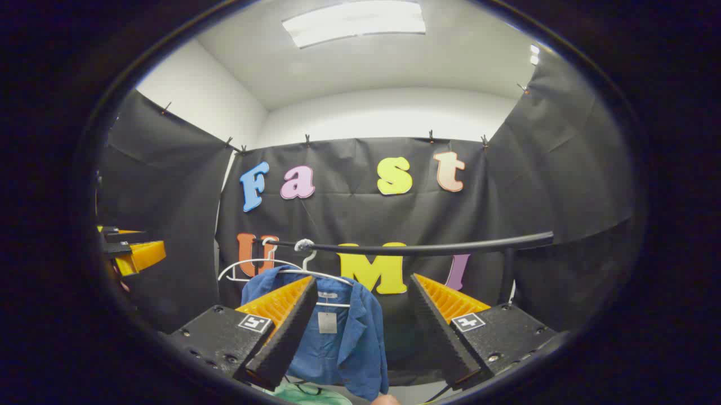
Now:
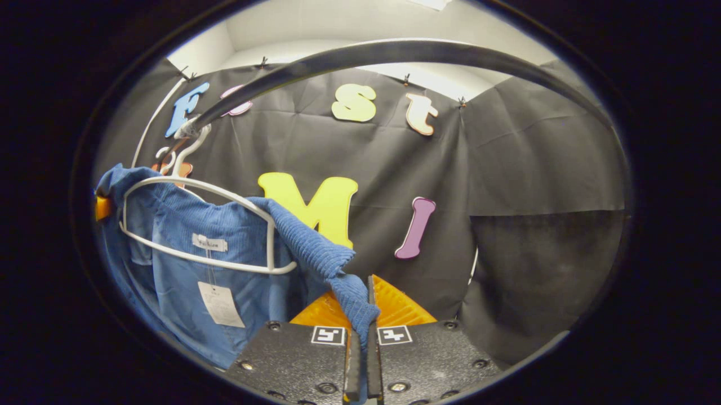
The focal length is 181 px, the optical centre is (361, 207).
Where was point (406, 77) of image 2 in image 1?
[431, 134]
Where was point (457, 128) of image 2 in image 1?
[485, 171]
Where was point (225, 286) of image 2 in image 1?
[333, 312]
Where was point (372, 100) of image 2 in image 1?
[406, 170]
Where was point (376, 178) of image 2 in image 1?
[421, 238]
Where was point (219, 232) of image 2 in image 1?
[332, 290]
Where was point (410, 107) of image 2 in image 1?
[439, 168]
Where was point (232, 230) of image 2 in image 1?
[338, 289]
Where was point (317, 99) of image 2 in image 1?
[364, 178]
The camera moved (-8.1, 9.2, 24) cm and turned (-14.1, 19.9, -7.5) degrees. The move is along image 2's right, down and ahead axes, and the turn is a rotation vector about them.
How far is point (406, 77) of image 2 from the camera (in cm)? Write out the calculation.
Same point in image 1: (431, 134)
Lens distortion: too large to triangulate
Estimated depth ≈ 79.7 cm
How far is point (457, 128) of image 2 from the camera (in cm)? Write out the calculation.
Same point in image 1: (485, 171)
Lens distortion: too large to triangulate
Estimated depth ≈ 81.8 cm
